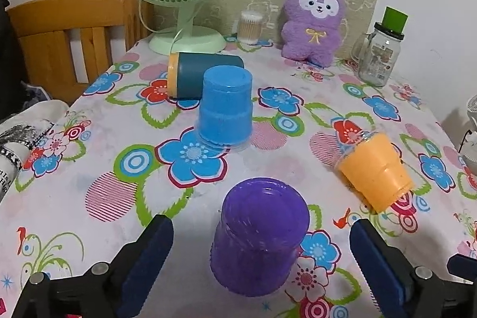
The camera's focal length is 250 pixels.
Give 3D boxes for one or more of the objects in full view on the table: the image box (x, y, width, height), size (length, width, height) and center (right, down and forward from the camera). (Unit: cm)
1. purple plastic cup: [210, 178, 100, 119], [5.3, 5.3, 8.5], [1.0, 6.3, 16.5] cm

